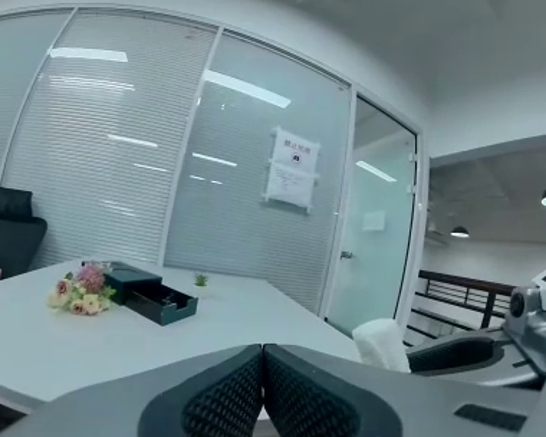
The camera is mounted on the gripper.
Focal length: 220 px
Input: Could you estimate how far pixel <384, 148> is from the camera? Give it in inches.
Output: 86.0 in
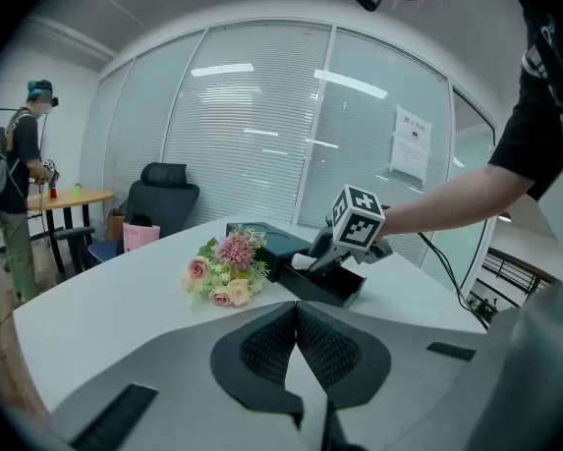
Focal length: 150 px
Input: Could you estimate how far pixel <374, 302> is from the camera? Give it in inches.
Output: 11.2 in
